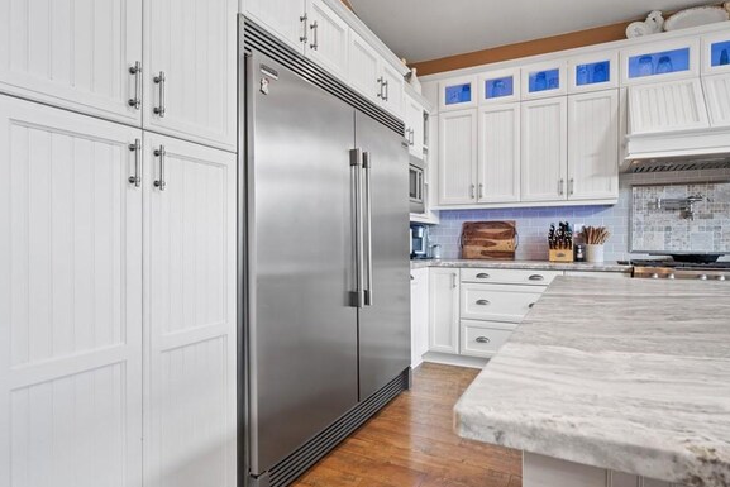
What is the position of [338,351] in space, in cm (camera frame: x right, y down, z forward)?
(-13, 54, 207)

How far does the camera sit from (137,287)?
4.01 feet

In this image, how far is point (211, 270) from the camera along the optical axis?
1.46 meters

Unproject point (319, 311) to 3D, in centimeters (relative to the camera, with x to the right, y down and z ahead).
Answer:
(-21, 32, 192)

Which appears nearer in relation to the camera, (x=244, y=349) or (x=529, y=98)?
(x=244, y=349)

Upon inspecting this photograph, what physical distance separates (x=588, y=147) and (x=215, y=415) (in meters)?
3.24

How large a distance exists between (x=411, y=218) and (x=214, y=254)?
2151 millimetres

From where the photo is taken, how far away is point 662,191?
3238mm

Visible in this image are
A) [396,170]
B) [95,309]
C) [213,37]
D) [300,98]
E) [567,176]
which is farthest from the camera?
[567,176]

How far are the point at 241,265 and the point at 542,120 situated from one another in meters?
2.90

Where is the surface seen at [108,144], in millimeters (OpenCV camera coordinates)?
(-705, -272, 1156)

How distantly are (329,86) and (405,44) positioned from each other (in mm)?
1987

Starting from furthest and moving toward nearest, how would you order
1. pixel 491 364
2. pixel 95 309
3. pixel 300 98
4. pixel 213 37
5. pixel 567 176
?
pixel 567 176, pixel 300 98, pixel 213 37, pixel 95 309, pixel 491 364

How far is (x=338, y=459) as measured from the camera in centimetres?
202

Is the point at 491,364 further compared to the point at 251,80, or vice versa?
the point at 251,80

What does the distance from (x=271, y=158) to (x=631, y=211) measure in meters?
3.09

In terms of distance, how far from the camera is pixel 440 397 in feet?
9.10

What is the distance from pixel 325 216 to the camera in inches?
77.0

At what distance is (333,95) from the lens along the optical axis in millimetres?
2099

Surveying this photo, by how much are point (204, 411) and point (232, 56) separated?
1277 millimetres

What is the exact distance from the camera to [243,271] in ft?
5.20

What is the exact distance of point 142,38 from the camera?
123cm

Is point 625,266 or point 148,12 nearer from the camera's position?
point 148,12
